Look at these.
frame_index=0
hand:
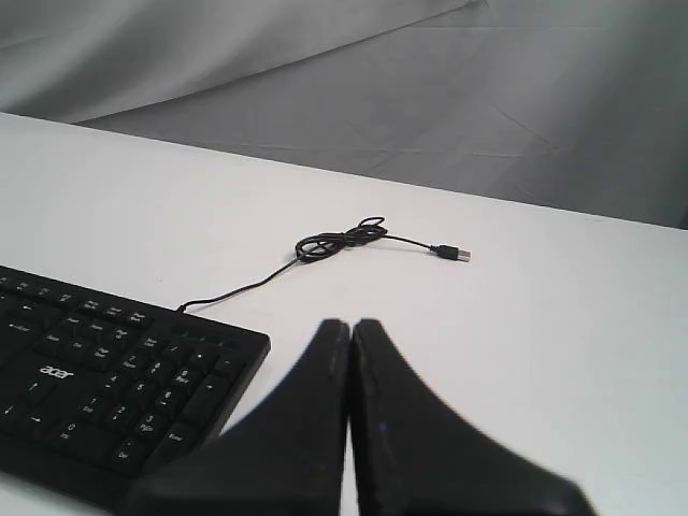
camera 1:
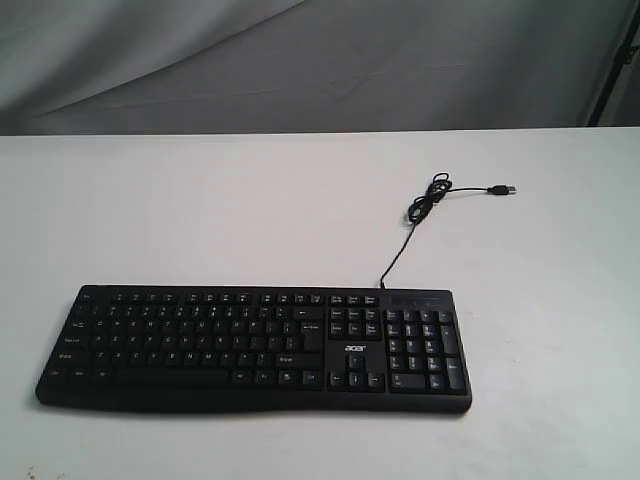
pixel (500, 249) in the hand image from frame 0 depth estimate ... 527mm
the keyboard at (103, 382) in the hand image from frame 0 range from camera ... 331mm
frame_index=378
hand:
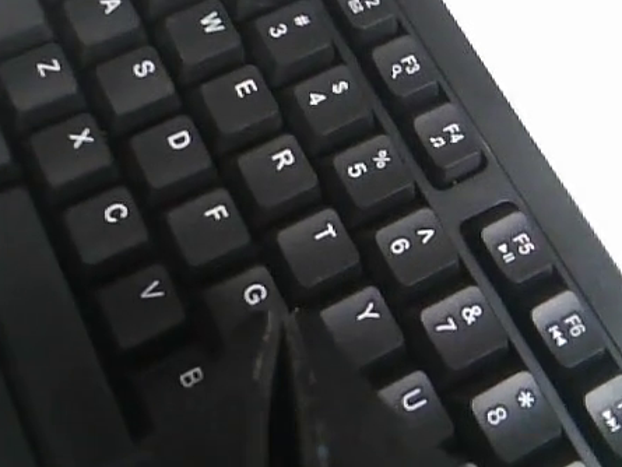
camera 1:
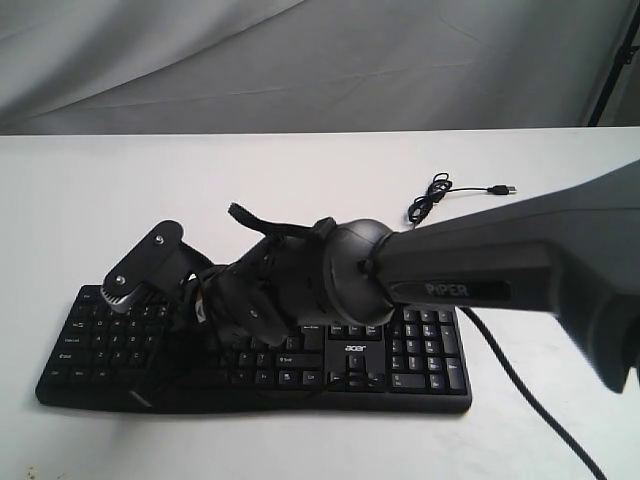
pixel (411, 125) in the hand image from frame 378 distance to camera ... 154mm
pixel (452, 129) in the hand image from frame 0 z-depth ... 981mm
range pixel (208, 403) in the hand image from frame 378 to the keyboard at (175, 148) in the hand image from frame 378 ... 77mm
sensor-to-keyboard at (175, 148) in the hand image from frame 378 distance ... 148mm
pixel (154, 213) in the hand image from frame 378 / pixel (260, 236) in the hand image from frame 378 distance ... 23mm
